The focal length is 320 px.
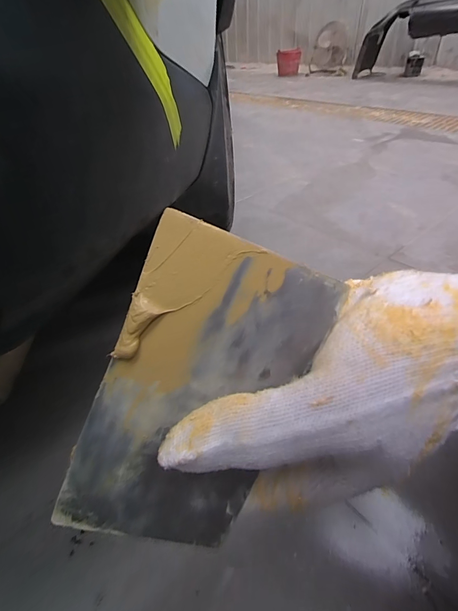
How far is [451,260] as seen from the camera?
822 mm

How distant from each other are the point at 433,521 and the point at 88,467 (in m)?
0.533

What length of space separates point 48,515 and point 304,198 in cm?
113.9

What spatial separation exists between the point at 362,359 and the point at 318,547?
1.950 feet

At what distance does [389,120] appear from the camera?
1.911m

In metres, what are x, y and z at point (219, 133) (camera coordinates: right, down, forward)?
(-0.014, -0.264, 0.491)

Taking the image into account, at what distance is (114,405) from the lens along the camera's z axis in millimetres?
127

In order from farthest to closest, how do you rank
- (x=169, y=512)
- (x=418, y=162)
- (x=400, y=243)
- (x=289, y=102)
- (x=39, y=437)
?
(x=289, y=102) > (x=418, y=162) > (x=400, y=243) > (x=39, y=437) > (x=169, y=512)

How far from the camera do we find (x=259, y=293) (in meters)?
0.120

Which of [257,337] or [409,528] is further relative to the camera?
[409,528]

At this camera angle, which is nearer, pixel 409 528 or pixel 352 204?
pixel 409 528

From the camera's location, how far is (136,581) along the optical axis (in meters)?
0.371

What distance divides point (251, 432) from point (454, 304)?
0.090m

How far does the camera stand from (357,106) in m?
2.222

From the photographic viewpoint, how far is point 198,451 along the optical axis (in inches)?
4.32

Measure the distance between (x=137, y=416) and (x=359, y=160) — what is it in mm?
1594

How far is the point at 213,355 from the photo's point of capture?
12.4 centimetres

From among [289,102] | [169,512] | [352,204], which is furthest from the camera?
[289,102]

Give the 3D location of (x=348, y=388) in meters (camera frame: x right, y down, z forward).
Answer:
(0.038, 0.026, 0.102)

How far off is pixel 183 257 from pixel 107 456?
8.7 centimetres

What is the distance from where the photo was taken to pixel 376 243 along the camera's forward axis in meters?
0.927

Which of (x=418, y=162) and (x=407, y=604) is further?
(x=418, y=162)

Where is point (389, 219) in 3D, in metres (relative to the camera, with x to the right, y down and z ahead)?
(0.515, -0.274, 1.026)
